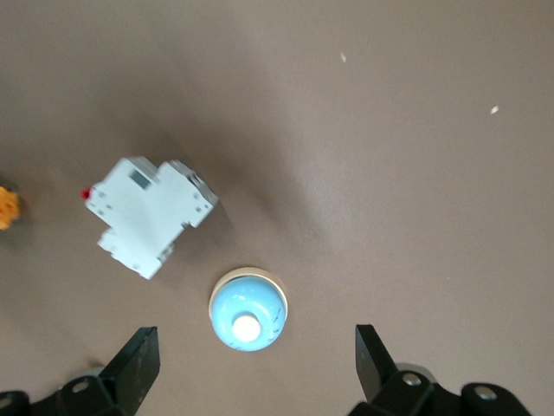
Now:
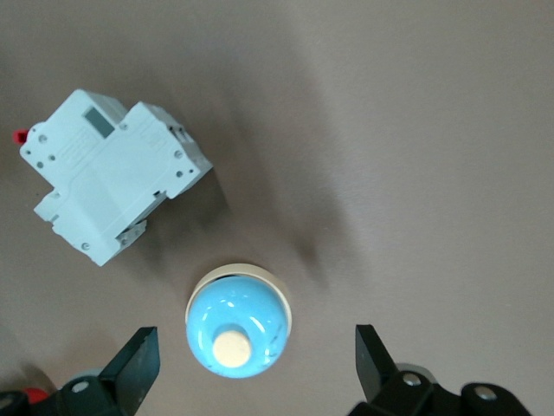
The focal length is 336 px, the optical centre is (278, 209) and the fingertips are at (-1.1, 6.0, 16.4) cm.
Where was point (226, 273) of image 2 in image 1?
[236, 275]
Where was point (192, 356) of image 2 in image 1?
[217, 338]
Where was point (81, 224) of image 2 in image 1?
[132, 251]
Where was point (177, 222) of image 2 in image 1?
[196, 241]
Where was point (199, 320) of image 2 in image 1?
[220, 311]
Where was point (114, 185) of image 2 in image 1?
[153, 221]
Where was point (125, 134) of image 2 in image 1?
[159, 186]
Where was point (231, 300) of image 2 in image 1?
[242, 294]
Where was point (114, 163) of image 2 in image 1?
[152, 206]
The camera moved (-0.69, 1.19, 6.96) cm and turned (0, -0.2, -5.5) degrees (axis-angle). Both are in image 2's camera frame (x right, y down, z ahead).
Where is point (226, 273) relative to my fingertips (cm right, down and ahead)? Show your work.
Same point in image 1: (236, 275)
Lens distortion: small
With the camera's turn undone = (236, 275) rotated by (0, 0.2, 5.5) degrees = (231, 271)
Parallax in x = 231 − 226 = 5 px, too small to triangulate
Depth by eye ≈ 19.6 cm
Right of the camera = (x − centre x) × depth / focal length = (226 − 278) × 19.6 / 336 = -3.0 cm
Down from the camera = (y − centre y) × depth / focal length = (273 − 209) × 19.6 / 336 = 3.7 cm
Offset = (right, down, depth) − fingertips = (-3.0, 3.7, 19.6) − (-1.1, 6.0, 16.4) = (-1.9, -2.3, 3.2) cm
Is that point where the fingertips would close? no
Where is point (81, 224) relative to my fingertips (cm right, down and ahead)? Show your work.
Same point in image 1: (132, 251)
Lens distortion: small
With the camera's turn undone = (132, 251) rotated by (0, 0.2, 5.5) degrees = (130, 237)
Parallax in x = 130 − 81 = 49 px
Pixels from centre = 130 − 278 = -148 px
Depth = (focal length × move right − pixels from centre × move ahead) / parallax = (336 × (-0.69) − (-148) × 6.96) / 49 = (-231.84 − (-1030.08)) / 49 = 798.24 / 49 = 16.3 cm
Right of the camera ≈ -9.7 cm
Down from the camera ≈ 0.8 cm
Offset = (right, down, depth) − fingertips = (-9.7, 0.8, 16.3) − (-1.1, 6.0, 16.4) = (-8.6, -5.2, -0.1) cm
Is that point where the fingertips would close? no
